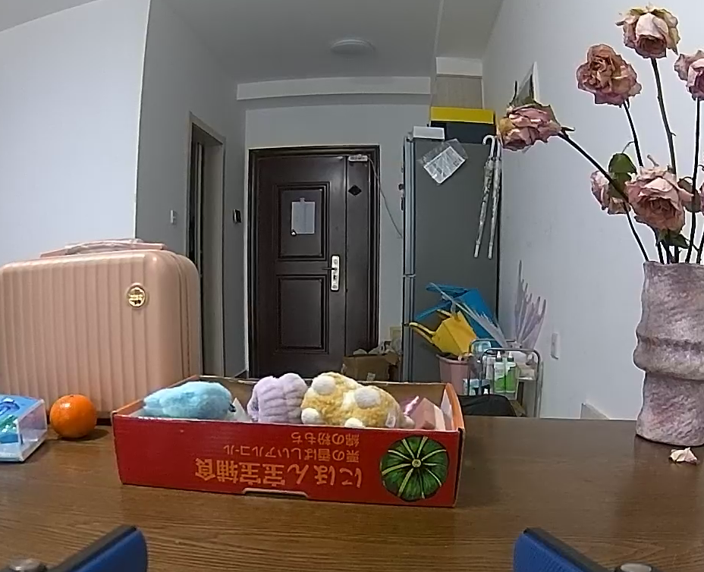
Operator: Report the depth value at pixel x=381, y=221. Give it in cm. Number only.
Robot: 507.0
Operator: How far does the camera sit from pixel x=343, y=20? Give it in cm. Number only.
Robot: 358.8
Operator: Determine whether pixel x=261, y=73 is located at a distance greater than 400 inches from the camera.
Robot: No
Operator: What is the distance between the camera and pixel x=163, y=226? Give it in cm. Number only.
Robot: 334.7
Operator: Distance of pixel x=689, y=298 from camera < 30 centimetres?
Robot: No
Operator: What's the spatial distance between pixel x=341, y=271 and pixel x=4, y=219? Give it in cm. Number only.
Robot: 294.2
